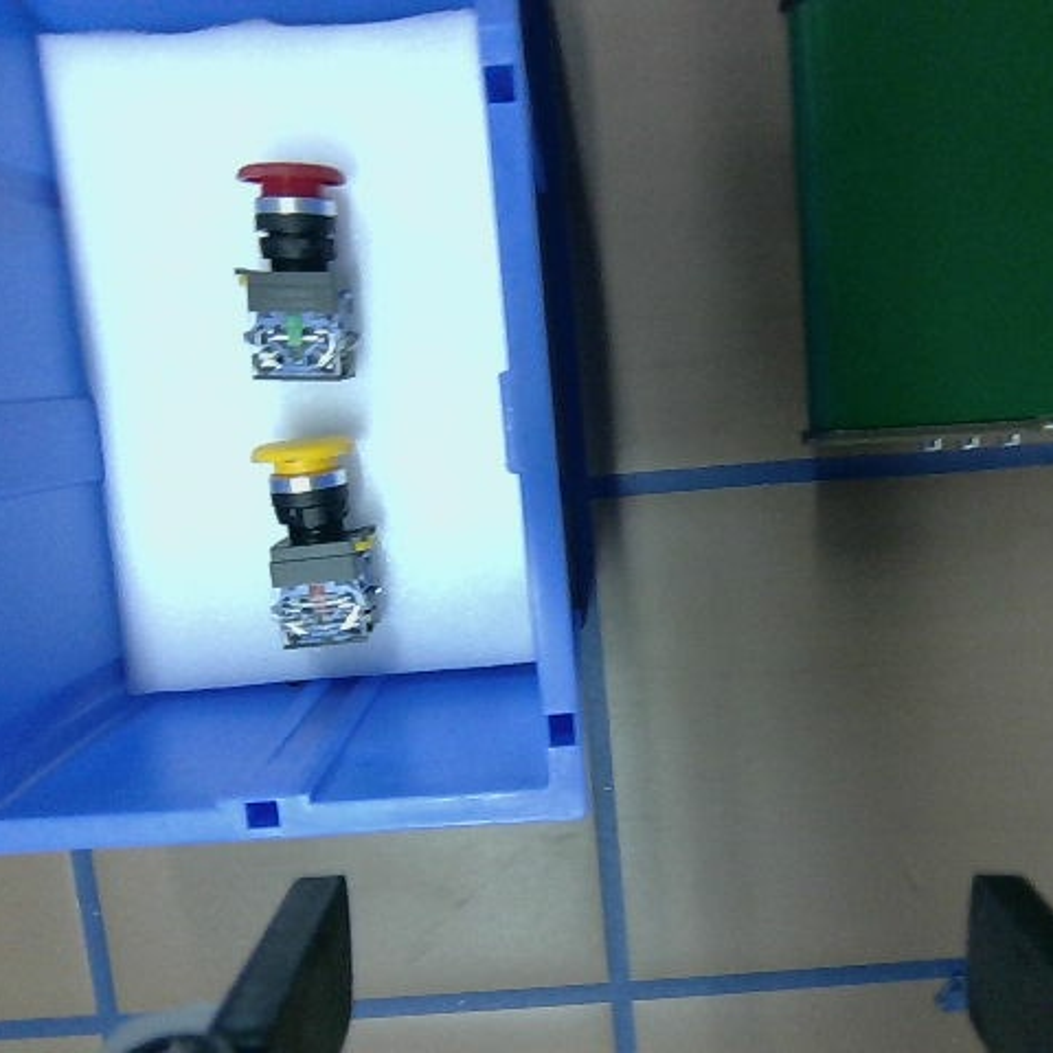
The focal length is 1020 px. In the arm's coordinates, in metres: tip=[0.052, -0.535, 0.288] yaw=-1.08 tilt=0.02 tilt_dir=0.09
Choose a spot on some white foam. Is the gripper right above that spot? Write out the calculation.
White foam: at (161, 119)
Where the gripper would land: (618, 598)
Offset right in the image ≈ -0.172 m
Offset up in the image ≈ 0.194 m
Image right, in the arm's axes = (cos(yaw), sin(yaw)) = (cos(-1.08), sin(-1.08)) = (0.471, -0.882)
Image up, in the arm's axes = (-sin(yaw), cos(yaw)) = (0.882, 0.471)
Move = offset right * image right + offset up * image up = -0.172 * (0.471, -0.882) + 0.194 * (0.882, 0.471) = (0.090, 0.243) m
New position = tip + move = (0.052, -0.535) + (0.090, 0.243) = (0.142, -0.292) m
Length of the move = sqrt(0.090^2 + 0.243^2) = 0.259 m
Lined up (within 0.02 m)? 0.259 >= 0.02, so no
